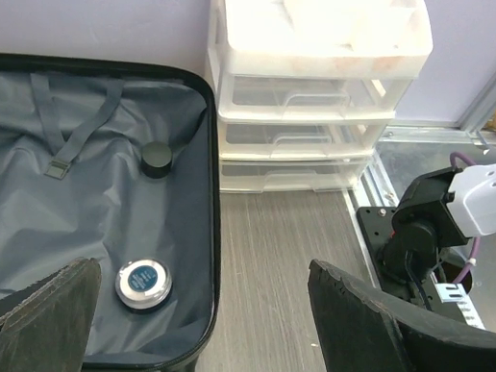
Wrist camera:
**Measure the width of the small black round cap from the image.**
43 millimeters

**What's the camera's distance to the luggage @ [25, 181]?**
514 millimeters

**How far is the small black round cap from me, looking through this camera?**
547 millimeters

